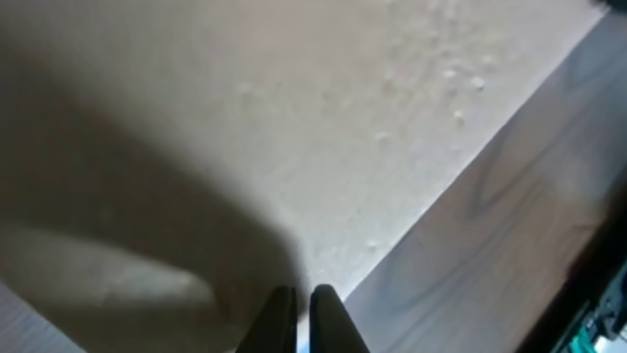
**For the log: distance between point [133, 93] and the tan lid located at [203, 85]?**
~31 mm.

**Which is the more distant of point [134, 38] and point [434, 242]?**
Point [434, 242].

**closer one? point [80, 218] / point [353, 156]**
Point [80, 218].

**How far does the camera sit from the tan lid located at [203, 85]?**
~194 mm.

**How far are point [157, 42] and point [95, 237] from each other?**
~86 mm.

